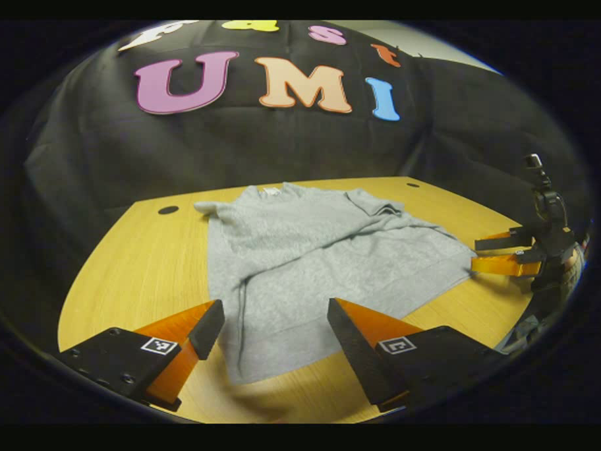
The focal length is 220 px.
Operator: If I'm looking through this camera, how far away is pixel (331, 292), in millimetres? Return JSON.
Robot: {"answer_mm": 234}
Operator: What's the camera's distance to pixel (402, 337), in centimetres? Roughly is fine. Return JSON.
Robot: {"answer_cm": 8}
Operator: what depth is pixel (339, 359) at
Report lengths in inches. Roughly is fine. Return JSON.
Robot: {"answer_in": 6}
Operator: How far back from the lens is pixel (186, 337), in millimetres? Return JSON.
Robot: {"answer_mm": 80}
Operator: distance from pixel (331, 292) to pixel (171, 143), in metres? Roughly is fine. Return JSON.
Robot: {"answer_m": 0.66}
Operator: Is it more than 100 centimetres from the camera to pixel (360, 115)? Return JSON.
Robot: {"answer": false}
